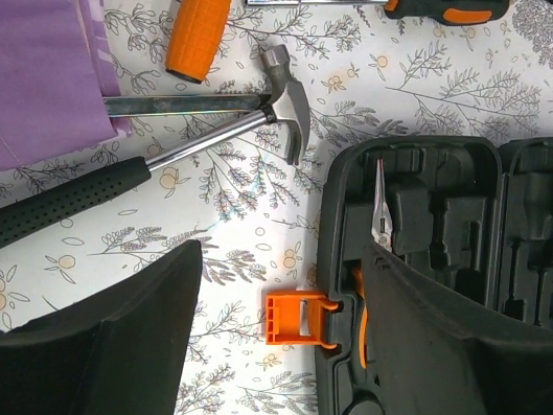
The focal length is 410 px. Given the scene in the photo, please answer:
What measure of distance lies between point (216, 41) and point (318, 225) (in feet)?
0.457

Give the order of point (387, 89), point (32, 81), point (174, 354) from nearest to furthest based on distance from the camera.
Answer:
1. point (174, 354)
2. point (32, 81)
3. point (387, 89)

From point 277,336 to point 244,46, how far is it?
19.5 cm

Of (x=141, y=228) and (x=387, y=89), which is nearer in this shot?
(x=141, y=228)

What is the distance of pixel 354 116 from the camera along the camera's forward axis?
0.944 feet

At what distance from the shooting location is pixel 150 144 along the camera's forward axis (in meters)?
0.242

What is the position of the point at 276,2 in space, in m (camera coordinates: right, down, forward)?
(0.000, -0.129, 0.252)

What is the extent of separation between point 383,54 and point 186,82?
0.143 m

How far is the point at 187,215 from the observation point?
0.257 meters

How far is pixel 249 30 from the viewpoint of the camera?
25.2cm

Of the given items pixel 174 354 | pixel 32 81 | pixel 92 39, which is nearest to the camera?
pixel 174 354

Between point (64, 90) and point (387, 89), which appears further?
point (387, 89)

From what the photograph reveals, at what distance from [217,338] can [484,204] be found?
22.2cm

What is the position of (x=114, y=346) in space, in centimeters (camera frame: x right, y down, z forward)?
(-3.1, 2.7, 7.9)

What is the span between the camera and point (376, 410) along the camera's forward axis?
31.1cm

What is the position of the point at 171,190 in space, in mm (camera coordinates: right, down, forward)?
(-64, -10, 251)

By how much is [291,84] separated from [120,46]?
0.100 m

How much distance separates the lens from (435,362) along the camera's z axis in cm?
7.9

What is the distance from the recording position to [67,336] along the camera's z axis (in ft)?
0.224

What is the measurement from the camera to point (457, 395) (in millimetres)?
69

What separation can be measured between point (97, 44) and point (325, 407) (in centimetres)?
27.2

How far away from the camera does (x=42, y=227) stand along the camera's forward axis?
218 millimetres
